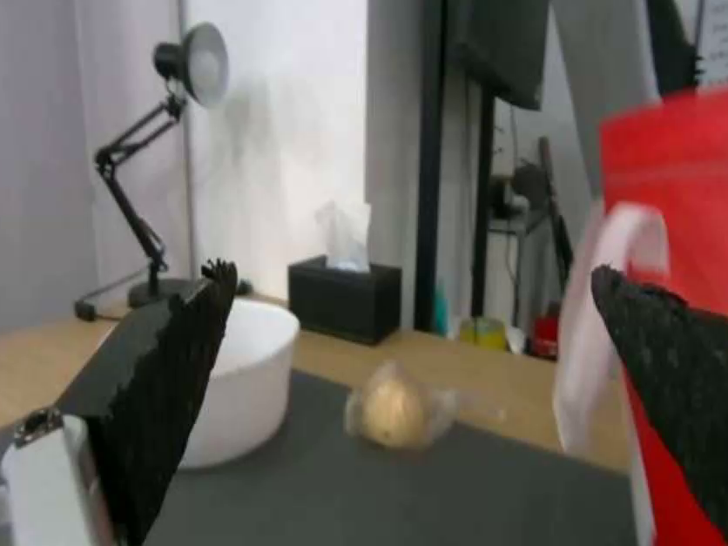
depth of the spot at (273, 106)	1.00 meters
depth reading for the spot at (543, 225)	2.60 meters
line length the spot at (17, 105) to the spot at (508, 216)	1.78 meters
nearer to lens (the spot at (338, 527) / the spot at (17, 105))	the spot at (338, 527)
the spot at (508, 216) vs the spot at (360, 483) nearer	the spot at (360, 483)
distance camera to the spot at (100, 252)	1.31 meters
